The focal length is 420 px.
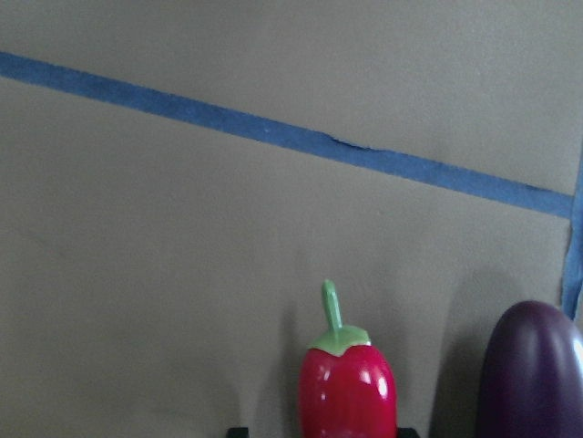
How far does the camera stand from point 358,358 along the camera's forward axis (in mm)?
139

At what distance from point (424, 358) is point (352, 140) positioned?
0.091 metres

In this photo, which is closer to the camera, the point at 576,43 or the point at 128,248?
the point at 128,248

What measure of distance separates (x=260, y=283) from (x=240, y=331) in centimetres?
2.0

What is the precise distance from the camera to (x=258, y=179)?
16.9 centimetres

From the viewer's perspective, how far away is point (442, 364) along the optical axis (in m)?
0.165

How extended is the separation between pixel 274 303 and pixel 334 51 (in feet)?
0.349

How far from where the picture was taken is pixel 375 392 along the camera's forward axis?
13.5 cm

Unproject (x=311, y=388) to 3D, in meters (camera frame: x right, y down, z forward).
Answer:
(0.006, 0.055, 0.139)

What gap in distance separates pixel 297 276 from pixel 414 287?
1.85 inches

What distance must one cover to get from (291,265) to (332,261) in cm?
1.6

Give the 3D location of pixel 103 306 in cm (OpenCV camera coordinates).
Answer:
(-7.1, 3.2, 16.0)

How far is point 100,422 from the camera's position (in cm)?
15.6

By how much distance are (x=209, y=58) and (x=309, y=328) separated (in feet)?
0.379

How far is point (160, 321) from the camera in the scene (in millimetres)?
161

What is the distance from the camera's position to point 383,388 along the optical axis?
0.136 m

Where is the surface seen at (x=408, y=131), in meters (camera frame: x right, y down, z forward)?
(0.048, -0.037, 0.175)

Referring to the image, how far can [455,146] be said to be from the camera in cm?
17.6

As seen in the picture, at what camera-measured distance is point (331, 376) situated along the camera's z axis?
137 mm
